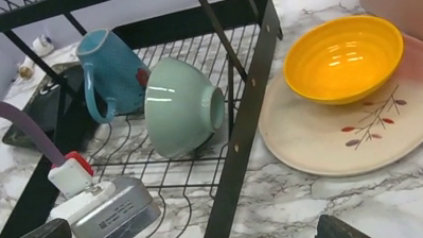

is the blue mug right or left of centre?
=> left
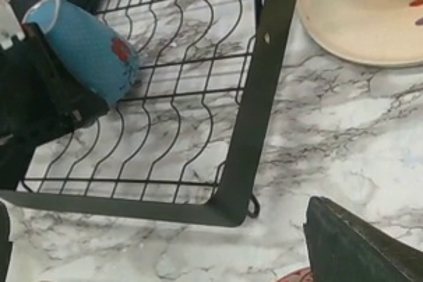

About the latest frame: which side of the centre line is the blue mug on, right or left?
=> left
